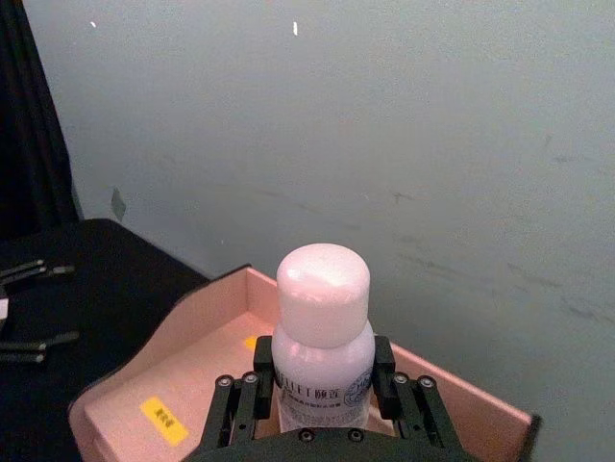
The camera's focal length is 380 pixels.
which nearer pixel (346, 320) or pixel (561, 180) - pixel (346, 320)
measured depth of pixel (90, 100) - 0.704 metres
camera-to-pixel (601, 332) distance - 0.283 metres
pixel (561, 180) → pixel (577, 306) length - 0.100 metres
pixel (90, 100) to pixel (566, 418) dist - 0.838 metres
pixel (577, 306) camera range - 0.288 metres
